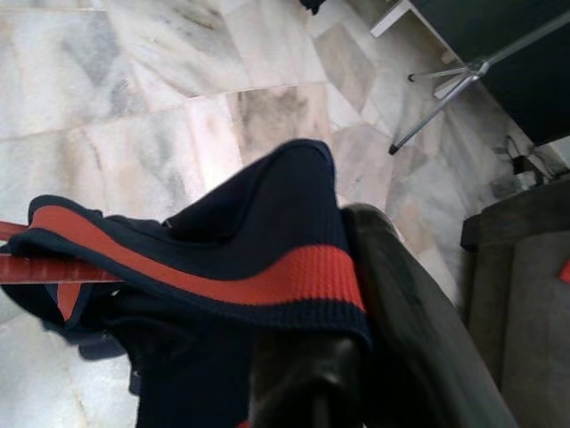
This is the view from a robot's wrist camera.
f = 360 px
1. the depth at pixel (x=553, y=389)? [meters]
0.881 meters
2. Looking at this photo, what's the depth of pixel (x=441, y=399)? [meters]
0.062 meters
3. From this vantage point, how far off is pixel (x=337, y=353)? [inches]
2.7 inches
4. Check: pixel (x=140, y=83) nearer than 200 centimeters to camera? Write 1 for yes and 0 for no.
1
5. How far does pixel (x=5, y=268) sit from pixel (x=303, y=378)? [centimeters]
10.5 centimeters
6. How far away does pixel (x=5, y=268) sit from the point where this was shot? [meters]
0.114 meters
